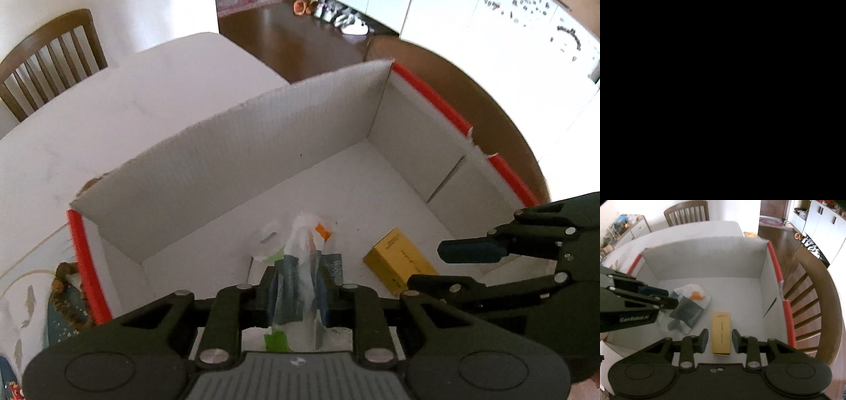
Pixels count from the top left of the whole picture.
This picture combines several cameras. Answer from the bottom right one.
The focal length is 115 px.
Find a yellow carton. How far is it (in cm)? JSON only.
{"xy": [721, 332], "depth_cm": 18.1}
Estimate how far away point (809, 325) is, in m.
0.863
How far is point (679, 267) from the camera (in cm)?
24.6
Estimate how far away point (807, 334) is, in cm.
30.1
